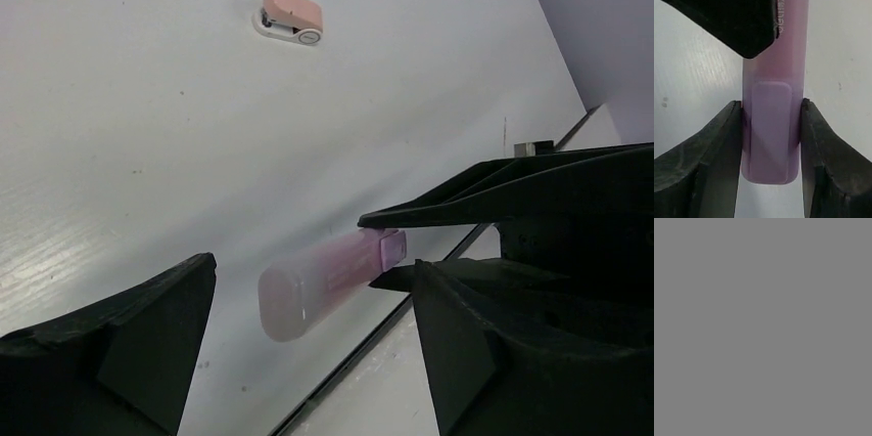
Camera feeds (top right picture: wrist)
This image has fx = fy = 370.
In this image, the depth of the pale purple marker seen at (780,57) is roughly 5.3 in.
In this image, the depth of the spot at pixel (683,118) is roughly 12.8 in.
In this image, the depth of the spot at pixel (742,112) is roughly 5.5 in.
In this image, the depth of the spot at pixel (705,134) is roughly 4.2 in.
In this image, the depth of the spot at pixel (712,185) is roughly 3.4 in.
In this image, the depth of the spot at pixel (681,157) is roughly 3.6 in.
